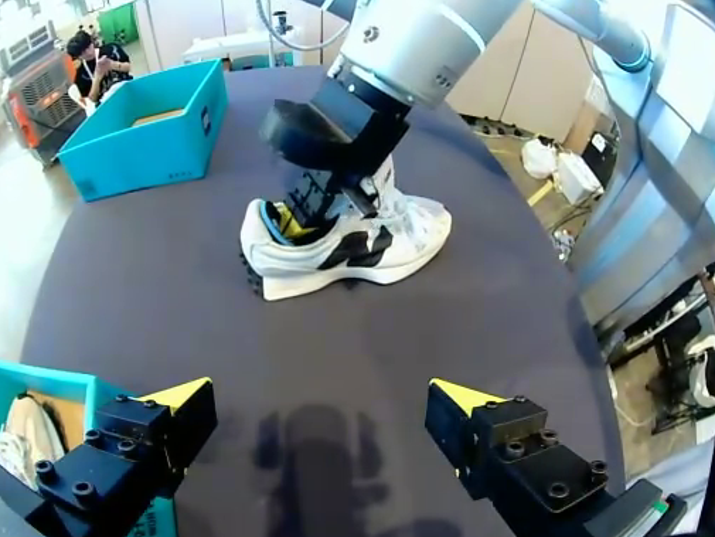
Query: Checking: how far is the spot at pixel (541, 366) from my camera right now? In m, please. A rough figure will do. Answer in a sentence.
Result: From the viewpoint of this photo, the spot at pixel (541, 366) is 0.35 m away.
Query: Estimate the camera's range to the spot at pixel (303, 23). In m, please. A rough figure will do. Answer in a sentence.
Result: From the lens, the spot at pixel (303, 23) is about 1.64 m away.
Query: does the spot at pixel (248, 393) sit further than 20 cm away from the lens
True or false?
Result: true
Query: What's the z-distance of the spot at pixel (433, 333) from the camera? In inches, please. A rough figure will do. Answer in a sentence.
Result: From the viewpoint of this photo, the spot at pixel (433, 333) is 14 in away.
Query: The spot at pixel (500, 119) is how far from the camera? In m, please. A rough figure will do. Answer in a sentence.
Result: The spot at pixel (500, 119) has a depth from the camera of 2.30 m.
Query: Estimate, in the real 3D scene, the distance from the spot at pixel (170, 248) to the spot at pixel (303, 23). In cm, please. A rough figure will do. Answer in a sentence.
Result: A string stretched from the spot at pixel (170, 248) to the spot at pixel (303, 23) would measure 218 cm.
